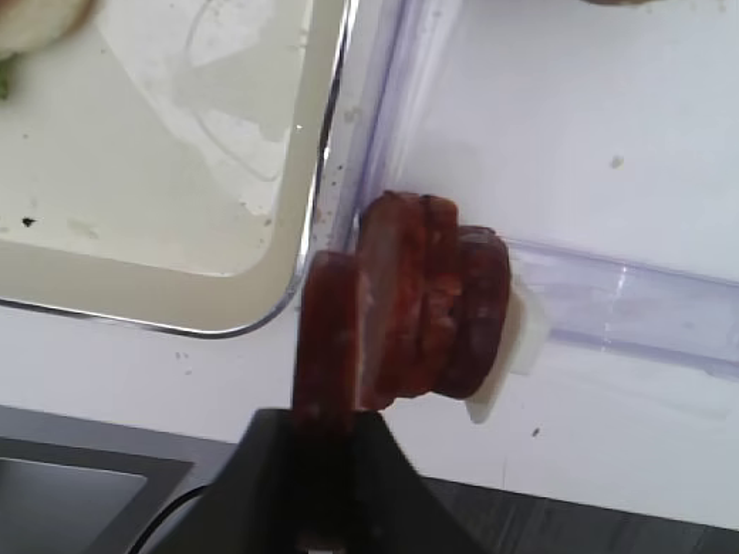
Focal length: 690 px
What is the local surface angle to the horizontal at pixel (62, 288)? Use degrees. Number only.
74
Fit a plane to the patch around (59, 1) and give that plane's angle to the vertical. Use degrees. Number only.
77
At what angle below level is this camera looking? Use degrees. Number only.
64
